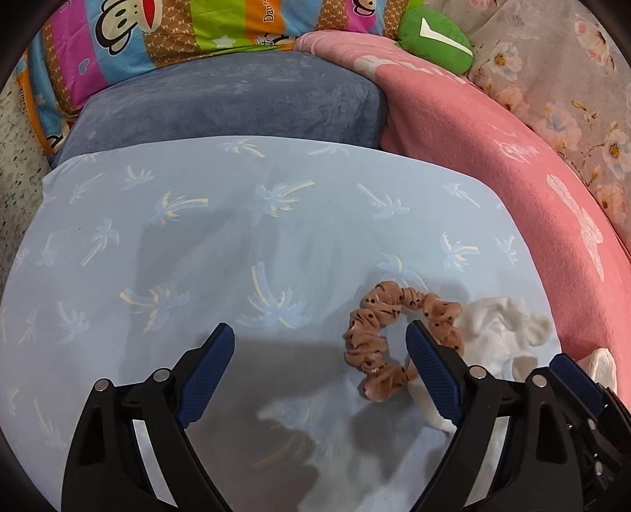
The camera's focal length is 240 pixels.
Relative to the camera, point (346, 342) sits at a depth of 137 mm.
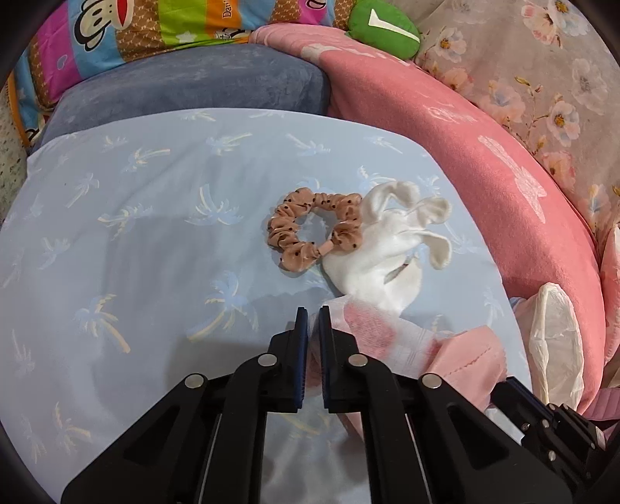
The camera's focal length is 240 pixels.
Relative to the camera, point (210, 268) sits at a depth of 150 mm.
